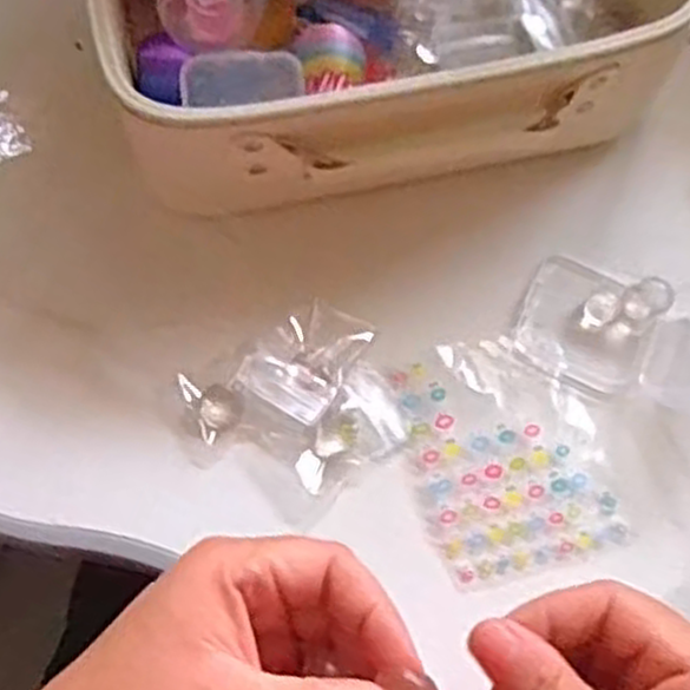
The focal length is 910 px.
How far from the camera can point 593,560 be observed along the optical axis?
0.368m

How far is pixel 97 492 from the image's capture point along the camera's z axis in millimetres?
370

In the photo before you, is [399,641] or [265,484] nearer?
[399,641]

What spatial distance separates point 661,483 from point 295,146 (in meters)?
0.205

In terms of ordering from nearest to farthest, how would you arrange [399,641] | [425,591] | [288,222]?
[399,641], [425,591], [288,222]

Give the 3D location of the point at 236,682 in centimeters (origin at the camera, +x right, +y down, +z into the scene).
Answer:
(-3.1, 9.6, 26.1)

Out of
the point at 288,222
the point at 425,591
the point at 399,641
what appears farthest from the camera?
the point at 288,222

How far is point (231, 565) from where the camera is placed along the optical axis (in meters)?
0.274

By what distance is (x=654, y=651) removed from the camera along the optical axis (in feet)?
0.901

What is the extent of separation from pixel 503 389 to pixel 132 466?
0.159 metres

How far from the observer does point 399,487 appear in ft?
1.230

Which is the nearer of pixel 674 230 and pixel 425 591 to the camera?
pixel 425 591

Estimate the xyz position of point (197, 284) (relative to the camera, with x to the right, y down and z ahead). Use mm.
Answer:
(-66, -27, 403)

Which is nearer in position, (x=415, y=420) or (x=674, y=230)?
(x=415, y=420)

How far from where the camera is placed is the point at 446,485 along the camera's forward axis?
1.228 ft

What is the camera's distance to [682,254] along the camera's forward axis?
1.368 ft

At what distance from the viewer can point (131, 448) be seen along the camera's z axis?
1.239 feet

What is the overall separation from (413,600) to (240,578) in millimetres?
112

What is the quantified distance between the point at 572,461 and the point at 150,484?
17.5 centimetres

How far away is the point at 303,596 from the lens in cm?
27.6

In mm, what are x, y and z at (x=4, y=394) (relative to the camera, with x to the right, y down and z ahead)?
(-144, 21, 382)

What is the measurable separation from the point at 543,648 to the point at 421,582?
9.1cm

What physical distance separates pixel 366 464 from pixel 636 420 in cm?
11.7
